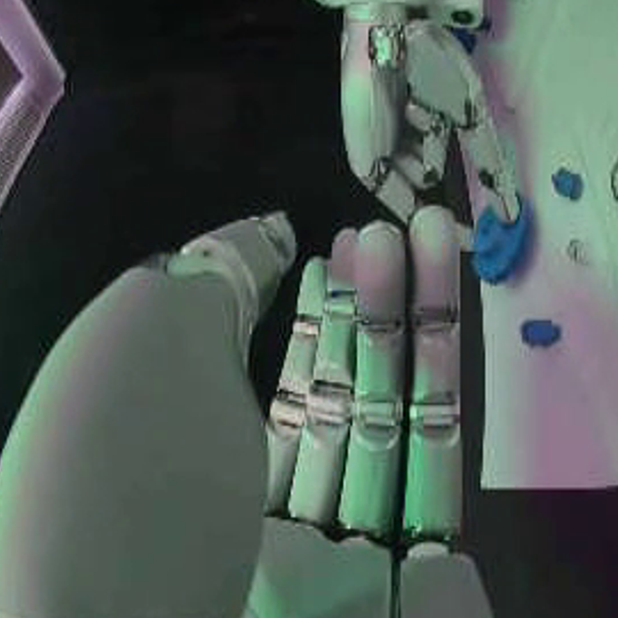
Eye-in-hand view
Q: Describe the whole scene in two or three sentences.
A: A large robot hand with its fingers extended takes up the left and center of the view, against a dark background. At the top, a second robot hand grips a blue piece near a pale board on the right that has small blue pieces on it. Green and pink tints color the hands and the board.
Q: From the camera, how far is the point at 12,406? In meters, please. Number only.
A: 0.594
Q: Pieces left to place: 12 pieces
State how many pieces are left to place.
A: There are 12 pieces left to place.
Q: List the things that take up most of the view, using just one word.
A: Hands
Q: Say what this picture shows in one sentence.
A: A jointed robot hand fills the foreground while another robot hand above it holds a blue piece beside a pale board.
